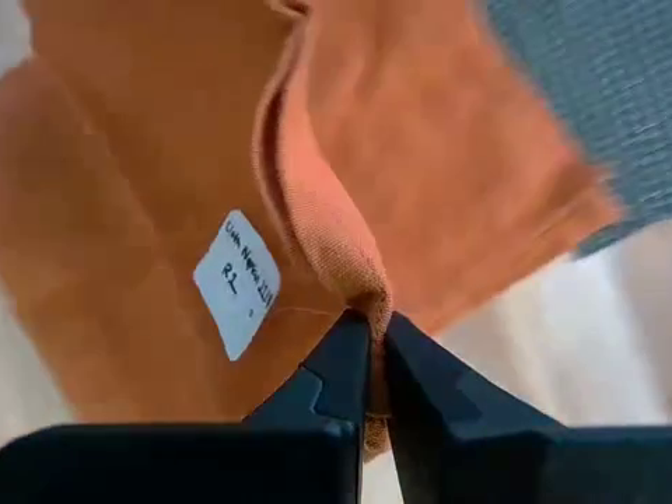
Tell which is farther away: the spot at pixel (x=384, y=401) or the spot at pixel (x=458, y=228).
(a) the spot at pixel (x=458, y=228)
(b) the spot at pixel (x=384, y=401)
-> (a)
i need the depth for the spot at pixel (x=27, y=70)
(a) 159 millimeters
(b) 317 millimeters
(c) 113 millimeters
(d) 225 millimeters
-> (d)
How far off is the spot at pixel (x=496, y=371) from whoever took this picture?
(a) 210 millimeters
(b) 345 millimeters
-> (a)
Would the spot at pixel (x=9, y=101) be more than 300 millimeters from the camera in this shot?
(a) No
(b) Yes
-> (a)
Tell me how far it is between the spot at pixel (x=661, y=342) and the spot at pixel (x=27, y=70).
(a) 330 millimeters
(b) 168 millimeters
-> (a)
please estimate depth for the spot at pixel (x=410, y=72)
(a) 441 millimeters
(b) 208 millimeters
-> (b)
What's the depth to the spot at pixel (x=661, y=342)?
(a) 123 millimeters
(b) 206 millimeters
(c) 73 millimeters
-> (b)
